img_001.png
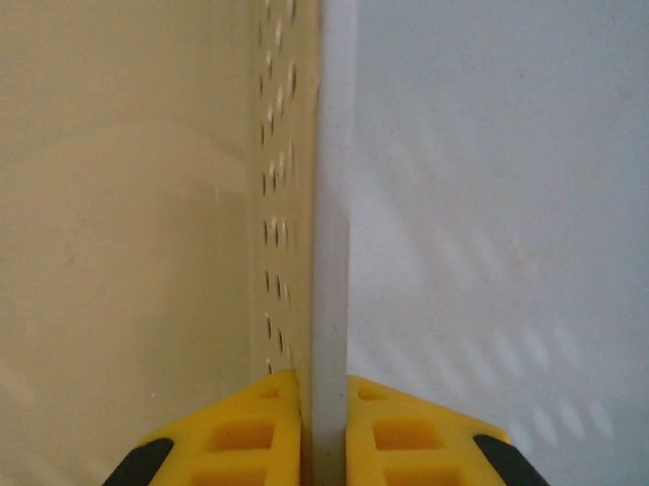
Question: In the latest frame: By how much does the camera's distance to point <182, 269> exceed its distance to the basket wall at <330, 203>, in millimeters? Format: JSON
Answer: {"value_mm": 61}

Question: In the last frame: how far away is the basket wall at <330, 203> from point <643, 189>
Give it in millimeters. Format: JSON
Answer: {"value_mm": 190}

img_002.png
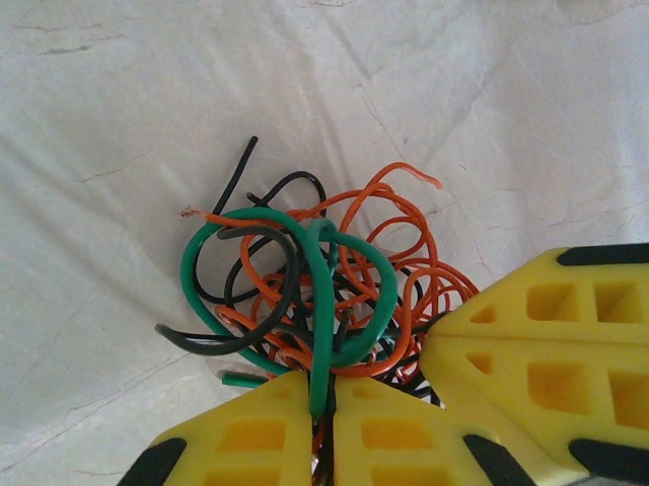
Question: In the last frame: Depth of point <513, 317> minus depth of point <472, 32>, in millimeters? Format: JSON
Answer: {"value_mm": -62}

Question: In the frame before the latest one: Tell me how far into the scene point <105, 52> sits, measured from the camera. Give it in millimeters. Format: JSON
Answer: {"value_mm": 125}

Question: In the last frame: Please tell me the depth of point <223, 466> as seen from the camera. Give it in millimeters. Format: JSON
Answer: {"value_mm": 59}

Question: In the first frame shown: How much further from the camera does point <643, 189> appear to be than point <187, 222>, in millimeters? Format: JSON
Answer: {"value_mm": 57}

